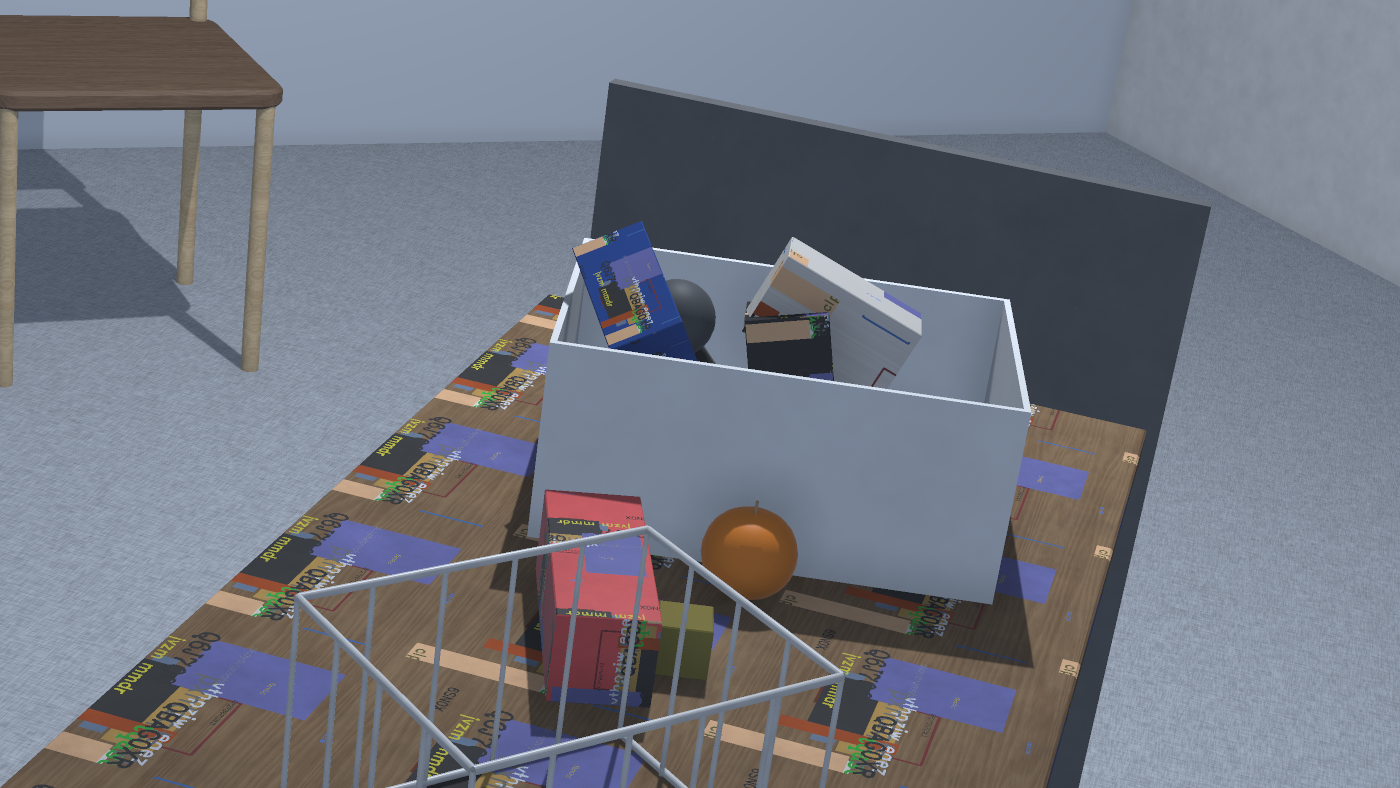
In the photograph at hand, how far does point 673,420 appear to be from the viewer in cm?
183.2

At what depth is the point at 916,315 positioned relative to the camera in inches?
76.43

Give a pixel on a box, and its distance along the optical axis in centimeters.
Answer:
(852, 308), 189.4 centimeters

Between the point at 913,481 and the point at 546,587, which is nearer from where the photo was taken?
the point at 546,587

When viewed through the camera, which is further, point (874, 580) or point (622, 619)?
point (874, 580)

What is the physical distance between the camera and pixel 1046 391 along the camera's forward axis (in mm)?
2459

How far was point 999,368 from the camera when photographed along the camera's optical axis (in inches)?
79.08

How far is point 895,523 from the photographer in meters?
1.854

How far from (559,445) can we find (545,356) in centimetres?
40.2

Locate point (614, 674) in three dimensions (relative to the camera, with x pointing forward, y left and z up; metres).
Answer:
(1.639, 0.060, -0.198)

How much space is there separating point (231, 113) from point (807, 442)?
306.8 cm

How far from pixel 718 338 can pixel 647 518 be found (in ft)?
0.869

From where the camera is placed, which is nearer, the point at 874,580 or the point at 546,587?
the point at 546,587

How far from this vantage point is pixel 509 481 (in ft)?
6.459

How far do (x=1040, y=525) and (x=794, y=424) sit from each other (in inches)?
12.41

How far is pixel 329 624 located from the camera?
1370mm

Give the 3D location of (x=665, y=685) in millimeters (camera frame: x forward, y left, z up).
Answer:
(1686, 25, -212)

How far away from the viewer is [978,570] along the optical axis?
186.5cm
